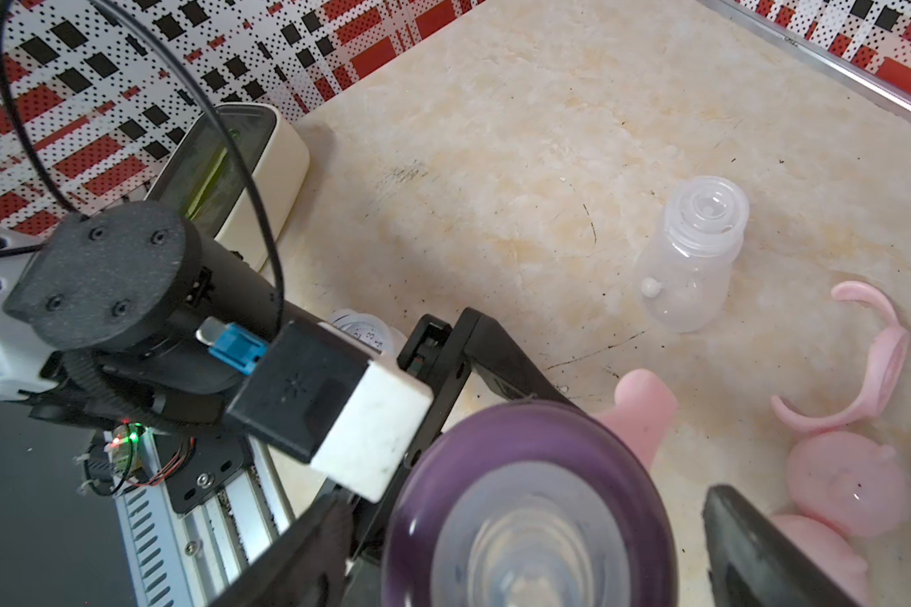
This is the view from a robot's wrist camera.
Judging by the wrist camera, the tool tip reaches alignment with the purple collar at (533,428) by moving up.
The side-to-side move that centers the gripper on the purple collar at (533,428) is 0.2 centimeters right.
